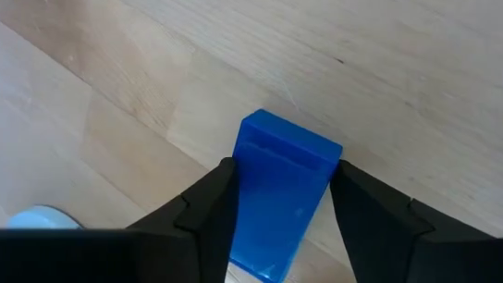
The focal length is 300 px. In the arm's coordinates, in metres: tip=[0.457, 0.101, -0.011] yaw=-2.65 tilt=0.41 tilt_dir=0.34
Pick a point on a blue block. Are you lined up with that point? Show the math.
Blue block: at (281, 191)
Where the gripper would land: (284, 171)
Gap right in the image ≈ 0.004 m
Gap up in the image ≈ 0.000 m
Image right, in the arm's axes = (cos(yaw), sin(yaw)) = (cos(-2.65), sin(-2.65)) = (-0.882, -0.472)
Image up, in the arm's axes = (-sin(yaw), cos(yaw)) = (0.472, -0.882)
Move = gap right · image right + gap up · image up = 0.004 · (-0.882, -0.472) + 0.000 · (0.472, -0.882) = (-0.004, -0.002) m
Target = tip + move = (0.457, 0.101) + (-0.004, -0.002) = (0.453, 0.099) m
Distance to move = √((-0.004)² + (-0.002)²) = 0.004 m
Lined up (within 0.02 m)? 0.004 < 0.02, so yes
